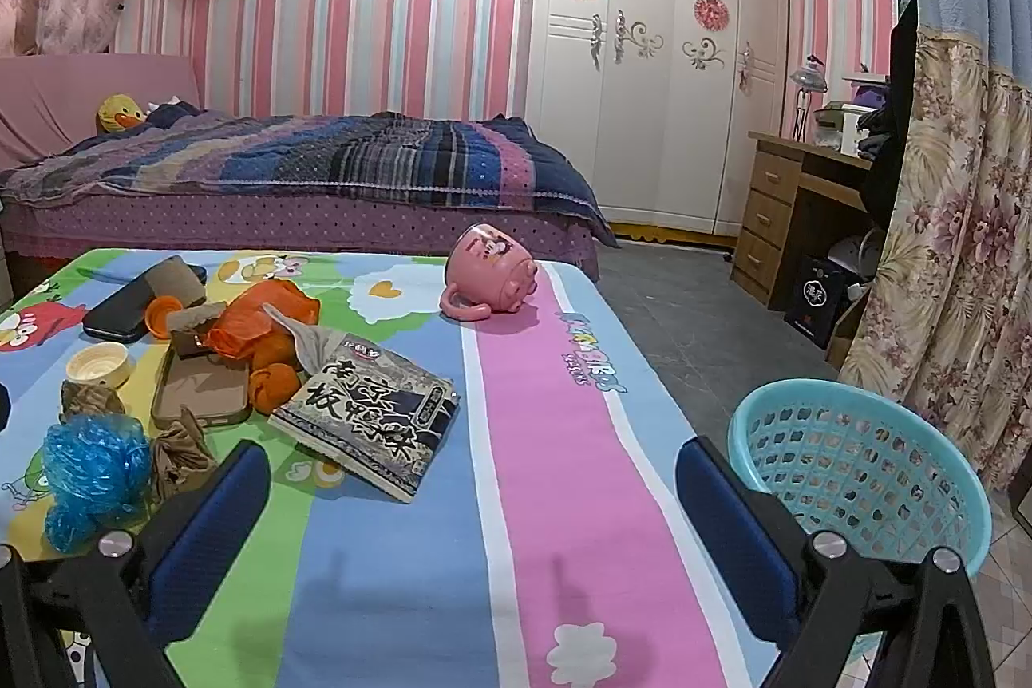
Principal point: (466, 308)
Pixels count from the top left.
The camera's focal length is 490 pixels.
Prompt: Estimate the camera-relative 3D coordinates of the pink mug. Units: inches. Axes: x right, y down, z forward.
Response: (0.8, -0.9, 18.5)

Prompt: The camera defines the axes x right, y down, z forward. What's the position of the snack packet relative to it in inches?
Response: (-2.4, 3.0, 11.5)

